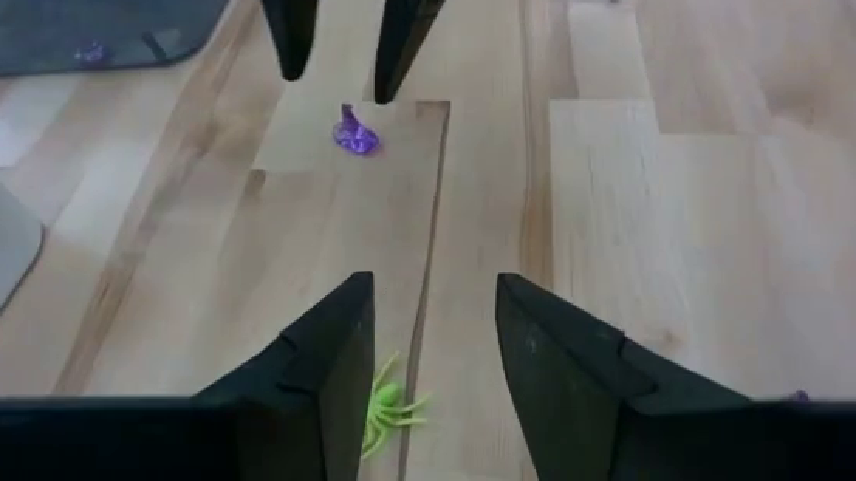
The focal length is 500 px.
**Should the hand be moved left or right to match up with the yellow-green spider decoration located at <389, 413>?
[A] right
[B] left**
[B]

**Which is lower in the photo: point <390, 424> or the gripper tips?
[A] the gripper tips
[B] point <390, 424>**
[B]

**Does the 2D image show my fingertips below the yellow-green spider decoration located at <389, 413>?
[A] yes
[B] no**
[B]

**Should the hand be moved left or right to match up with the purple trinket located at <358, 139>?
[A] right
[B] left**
[B]

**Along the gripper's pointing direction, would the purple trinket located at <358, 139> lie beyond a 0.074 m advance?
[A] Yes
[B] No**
[A]

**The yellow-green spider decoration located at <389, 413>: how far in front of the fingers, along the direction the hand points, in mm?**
28 mm

